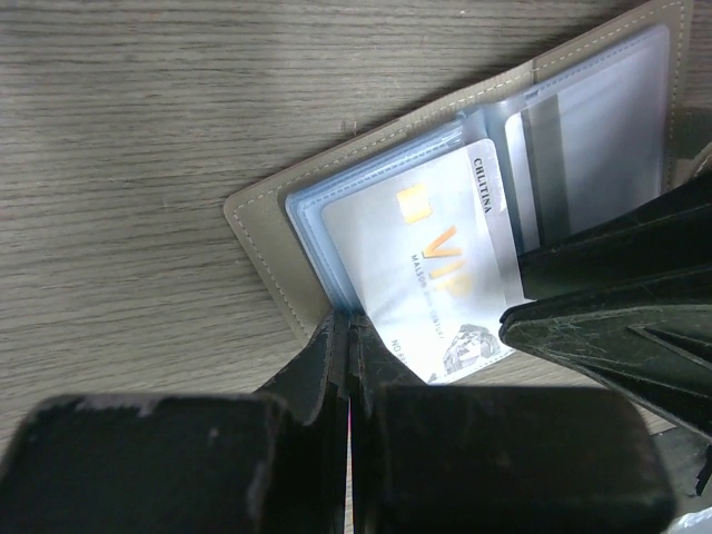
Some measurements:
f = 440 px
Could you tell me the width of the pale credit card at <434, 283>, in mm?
Around 54 mm.
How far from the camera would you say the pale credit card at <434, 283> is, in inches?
Around 5.7 in.
